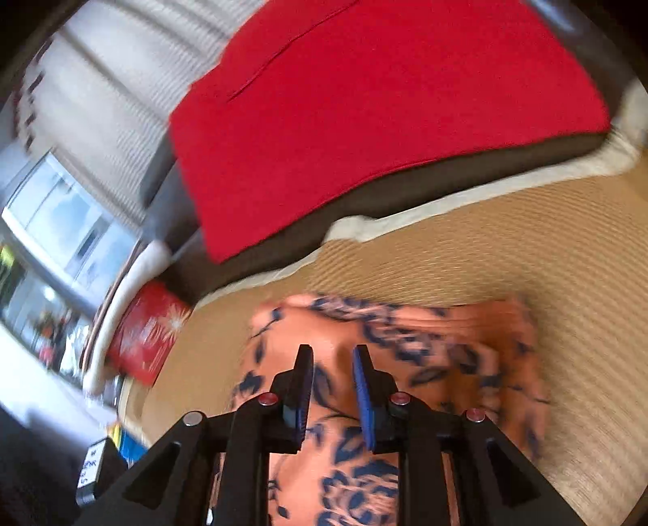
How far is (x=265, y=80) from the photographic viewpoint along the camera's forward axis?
30.3cm

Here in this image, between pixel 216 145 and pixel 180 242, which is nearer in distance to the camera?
pixel 216 145

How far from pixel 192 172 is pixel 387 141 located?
0.441m

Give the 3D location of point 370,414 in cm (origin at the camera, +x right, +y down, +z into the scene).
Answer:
(1.4, 4.3, 7.3)

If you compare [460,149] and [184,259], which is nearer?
[460,149]

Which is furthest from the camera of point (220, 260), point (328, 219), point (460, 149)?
point (220, 260)

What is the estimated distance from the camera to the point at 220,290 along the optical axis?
59.9 cm

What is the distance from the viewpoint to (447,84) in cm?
20.0

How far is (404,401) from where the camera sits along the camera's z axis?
0.244 feet

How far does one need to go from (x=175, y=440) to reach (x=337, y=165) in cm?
34.5

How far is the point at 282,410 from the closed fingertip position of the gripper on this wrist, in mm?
58

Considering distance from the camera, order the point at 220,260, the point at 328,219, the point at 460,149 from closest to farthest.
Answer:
the point at 460,149, the point at 328,219, the point at 220,260

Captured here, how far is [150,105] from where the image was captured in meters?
0.557

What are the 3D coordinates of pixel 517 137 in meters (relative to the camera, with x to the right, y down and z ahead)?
(0.216, -0.167, 0.184)

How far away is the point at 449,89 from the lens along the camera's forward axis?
0.664ft

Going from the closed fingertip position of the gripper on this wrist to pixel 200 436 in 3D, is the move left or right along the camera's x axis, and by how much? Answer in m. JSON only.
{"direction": "left", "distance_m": 0.039}

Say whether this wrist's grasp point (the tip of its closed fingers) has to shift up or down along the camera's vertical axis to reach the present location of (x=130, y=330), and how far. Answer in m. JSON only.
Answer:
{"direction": "down", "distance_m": 0.098}

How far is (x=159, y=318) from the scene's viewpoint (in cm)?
62.0

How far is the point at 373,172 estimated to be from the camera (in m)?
0.299

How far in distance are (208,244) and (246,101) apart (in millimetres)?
327

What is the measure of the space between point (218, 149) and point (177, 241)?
0.367m

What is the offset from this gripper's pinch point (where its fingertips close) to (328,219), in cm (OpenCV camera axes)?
(0.0, -13.3, 23.6)

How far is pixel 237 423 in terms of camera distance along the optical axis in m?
0.063

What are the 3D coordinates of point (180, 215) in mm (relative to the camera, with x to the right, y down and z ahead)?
(-411, -190, 586)

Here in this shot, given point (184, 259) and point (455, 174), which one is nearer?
point (455, 174)

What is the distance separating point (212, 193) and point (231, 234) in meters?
0.102

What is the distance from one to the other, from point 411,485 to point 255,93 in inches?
19.33
